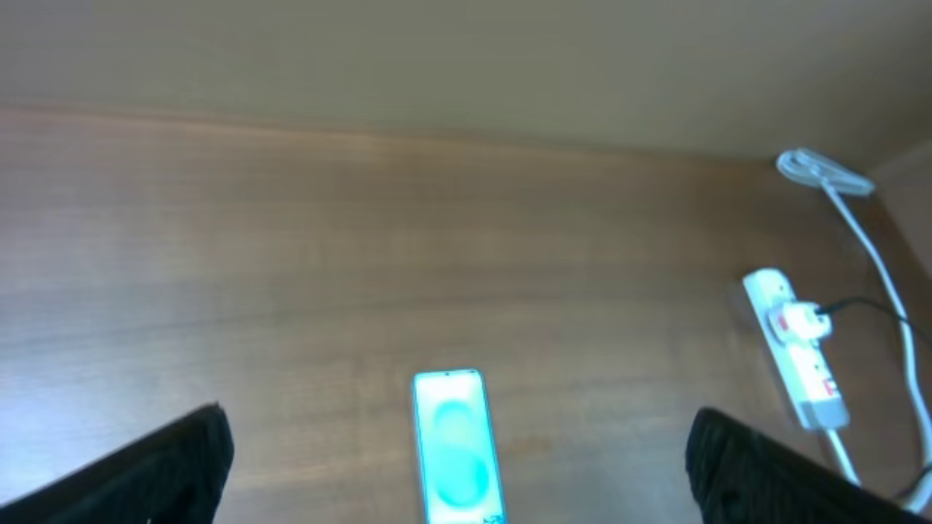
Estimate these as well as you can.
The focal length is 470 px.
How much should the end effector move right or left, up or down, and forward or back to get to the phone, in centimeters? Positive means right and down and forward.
-0.5, 28.8, 22.3
